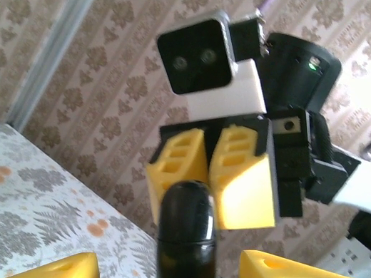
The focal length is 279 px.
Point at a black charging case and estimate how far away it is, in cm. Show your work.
Position in the image: (186, 240)
Edge pixels: (157, 250), (215, 250)
Size in pixels = 215 − 157 = 58 px
Real size ≈ 1.9 cm
Depth = focal length × real size ÷ size in pixels = 279 × 1.9 ÷ 58 = 9.1 cm
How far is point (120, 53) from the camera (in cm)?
75.3
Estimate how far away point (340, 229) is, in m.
0.71
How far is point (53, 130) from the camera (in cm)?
83.7
